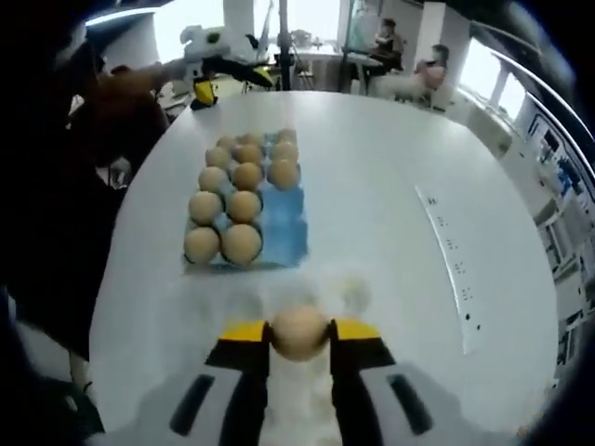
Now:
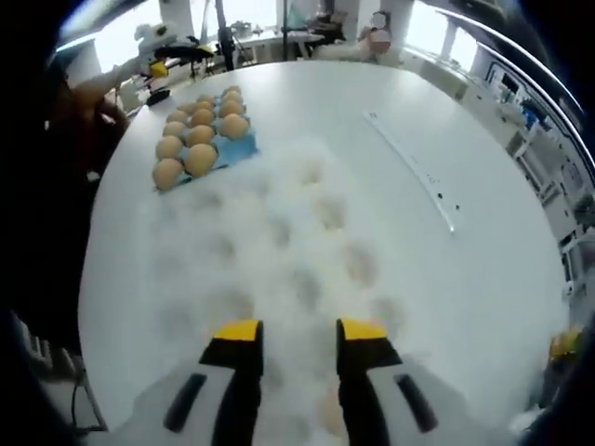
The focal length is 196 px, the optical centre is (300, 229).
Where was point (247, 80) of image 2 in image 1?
[303, 112]
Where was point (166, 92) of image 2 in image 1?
[214, 100]
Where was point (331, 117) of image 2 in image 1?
[389, 198]
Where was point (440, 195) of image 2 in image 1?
[467, 316]
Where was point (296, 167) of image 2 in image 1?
[344, 288]
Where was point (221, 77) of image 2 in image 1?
[275, 97]
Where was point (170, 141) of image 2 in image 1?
[208, 200]
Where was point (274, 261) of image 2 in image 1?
[303, 384]
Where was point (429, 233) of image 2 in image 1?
[441, 356]
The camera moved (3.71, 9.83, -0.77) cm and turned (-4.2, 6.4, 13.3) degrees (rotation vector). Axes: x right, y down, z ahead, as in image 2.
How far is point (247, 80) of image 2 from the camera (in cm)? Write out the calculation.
Match in image 1: (303, 112)
Lens distortion: too large to triangulate
Estimated depth ≈ 41.4 cm
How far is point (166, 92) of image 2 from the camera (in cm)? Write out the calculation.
Match in image 1: (214, 100)
Lens distortion: too large to triangulate
Estimated depth ≈ 41.6 cm
